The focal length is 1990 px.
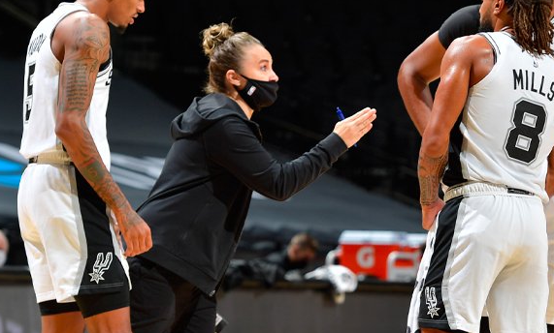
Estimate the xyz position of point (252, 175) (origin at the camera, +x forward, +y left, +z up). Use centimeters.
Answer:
(767, 9, -4)

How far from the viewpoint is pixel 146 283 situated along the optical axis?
7613 millimetres

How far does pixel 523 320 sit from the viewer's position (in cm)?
683

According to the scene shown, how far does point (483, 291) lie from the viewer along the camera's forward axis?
6.73m

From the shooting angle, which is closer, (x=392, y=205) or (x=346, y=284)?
(x=346, y=284)

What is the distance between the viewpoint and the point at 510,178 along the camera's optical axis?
687 centimetres

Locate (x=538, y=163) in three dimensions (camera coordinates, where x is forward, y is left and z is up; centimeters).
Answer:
(703, -93, 1)

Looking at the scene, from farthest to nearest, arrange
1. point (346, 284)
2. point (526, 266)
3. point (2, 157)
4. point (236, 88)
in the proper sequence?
point (2, 157) > point (346, 284) > point (236, 88) > point (526, 266)

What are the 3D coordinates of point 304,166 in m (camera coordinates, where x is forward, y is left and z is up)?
(7.91, -0.11, 0.00)

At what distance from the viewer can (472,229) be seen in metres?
6.79

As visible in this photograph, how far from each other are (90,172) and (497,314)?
1.56 m

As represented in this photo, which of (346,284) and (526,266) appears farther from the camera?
(346,284)

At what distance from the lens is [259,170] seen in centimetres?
768

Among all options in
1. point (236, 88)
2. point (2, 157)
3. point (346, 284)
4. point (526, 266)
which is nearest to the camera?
point (526, 266)

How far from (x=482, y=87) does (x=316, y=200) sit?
22285mm

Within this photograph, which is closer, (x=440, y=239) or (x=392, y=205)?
(x=440, y=239)

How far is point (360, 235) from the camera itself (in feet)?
67.9

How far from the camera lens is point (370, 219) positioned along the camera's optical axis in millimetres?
28251

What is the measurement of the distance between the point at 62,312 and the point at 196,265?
1.89 ft

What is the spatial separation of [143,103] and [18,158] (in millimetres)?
3755

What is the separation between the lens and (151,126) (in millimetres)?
30258

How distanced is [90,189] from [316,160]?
1018mm

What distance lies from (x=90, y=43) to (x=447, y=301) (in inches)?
64.7
